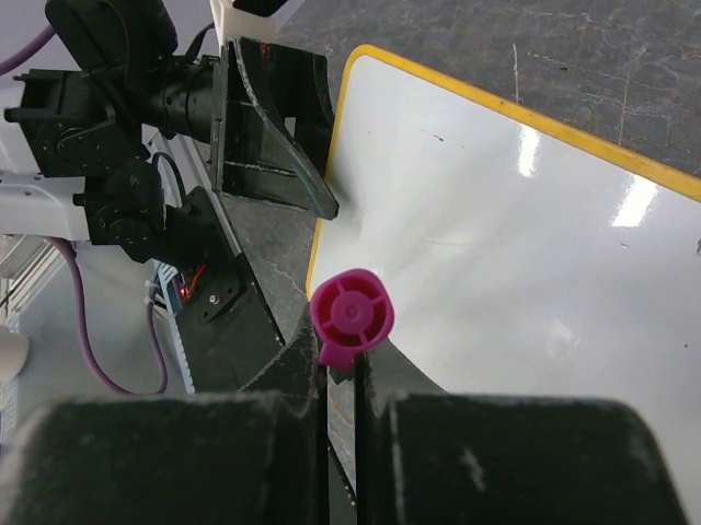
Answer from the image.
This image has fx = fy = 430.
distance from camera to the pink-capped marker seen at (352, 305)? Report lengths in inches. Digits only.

3.6

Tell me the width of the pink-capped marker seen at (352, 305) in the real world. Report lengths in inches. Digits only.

0.7

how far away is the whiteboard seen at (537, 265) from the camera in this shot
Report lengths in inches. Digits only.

7.3

